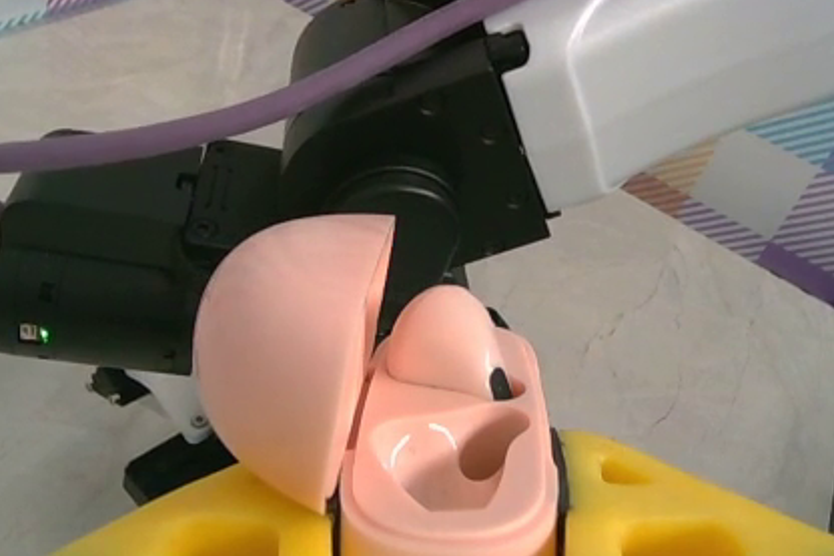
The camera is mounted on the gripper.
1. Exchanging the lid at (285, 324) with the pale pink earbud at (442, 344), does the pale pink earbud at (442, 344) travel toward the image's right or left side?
left
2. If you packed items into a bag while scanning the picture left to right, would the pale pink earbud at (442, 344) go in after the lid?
yes
